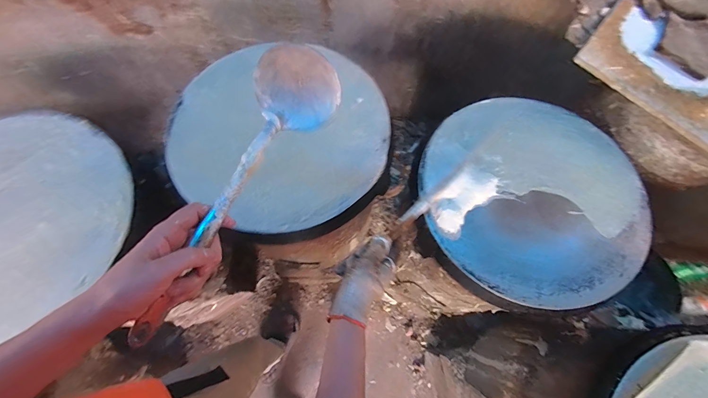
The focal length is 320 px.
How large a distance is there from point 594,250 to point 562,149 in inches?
7.03

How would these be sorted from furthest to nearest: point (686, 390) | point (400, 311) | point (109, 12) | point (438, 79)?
1. point (400, 311)
2. point (438, 79)
3. point (109, 12)
4. point (686, 390)

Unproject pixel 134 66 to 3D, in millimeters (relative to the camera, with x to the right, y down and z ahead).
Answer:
(-542, -327, 778)

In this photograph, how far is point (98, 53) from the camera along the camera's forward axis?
711mm

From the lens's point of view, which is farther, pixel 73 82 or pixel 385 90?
pixel 385 90

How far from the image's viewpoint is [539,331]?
720mm

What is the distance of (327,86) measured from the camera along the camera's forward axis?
13.54 inches

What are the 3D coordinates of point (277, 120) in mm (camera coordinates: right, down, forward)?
(-86, -88, 354)

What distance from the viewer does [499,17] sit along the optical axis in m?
0.863

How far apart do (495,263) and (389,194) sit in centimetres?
24.4

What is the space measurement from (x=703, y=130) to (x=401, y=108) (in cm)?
87.9

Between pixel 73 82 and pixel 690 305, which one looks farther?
pixel 690 305

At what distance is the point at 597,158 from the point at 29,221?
3.031 ft

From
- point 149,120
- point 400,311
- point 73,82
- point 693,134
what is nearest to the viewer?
point 693,134

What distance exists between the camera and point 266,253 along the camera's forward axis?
1291 mm

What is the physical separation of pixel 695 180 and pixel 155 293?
2.936ft

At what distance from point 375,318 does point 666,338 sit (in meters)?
0.903

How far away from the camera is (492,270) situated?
482 millimetres

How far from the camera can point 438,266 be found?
0.570 meters

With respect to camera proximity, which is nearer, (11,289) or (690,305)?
(11,289)

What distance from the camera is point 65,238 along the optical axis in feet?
1.561

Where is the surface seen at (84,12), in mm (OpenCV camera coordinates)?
(-517, -359, 606)

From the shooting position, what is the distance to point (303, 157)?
1.653 feet
